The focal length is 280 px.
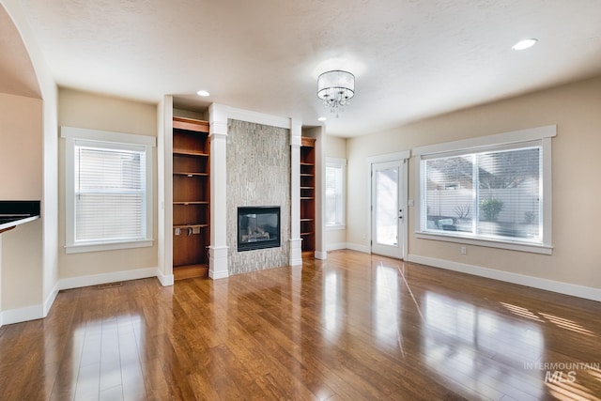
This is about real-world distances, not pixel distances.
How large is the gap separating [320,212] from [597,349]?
13.9ft

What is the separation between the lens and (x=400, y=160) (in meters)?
5.97

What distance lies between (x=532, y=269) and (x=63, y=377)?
18.0 feet

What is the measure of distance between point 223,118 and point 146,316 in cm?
305

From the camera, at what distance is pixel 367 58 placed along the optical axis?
3.08 m

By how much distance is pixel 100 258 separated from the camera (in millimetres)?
4227

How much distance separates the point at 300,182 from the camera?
570 cm

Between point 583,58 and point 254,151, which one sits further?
point 254,151

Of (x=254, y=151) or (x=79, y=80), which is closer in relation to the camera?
(x=79, y=80)

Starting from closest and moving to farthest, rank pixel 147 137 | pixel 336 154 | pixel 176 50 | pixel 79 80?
pixel 176 50
pixel 79 80
pixel 147 137
pixel 336 154

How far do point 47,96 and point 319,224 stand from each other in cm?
461

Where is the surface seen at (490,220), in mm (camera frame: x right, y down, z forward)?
(3105, 322, 4625)

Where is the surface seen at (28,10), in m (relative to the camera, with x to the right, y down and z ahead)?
(-2.19, -1.53, 2.29)

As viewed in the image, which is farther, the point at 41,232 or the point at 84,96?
the point at 84,96

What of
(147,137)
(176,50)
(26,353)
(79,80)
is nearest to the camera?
(26,353)

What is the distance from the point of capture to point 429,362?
2.21 metres

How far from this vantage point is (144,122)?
4520mm

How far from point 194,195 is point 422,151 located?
436cm

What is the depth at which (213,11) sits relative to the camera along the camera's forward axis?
232 cm

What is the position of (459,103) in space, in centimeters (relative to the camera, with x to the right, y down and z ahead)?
(255, -155, 454)

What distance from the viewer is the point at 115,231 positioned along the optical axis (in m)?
4.36

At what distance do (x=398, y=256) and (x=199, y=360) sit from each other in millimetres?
4734

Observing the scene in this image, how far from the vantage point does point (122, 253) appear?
4383 millimetres
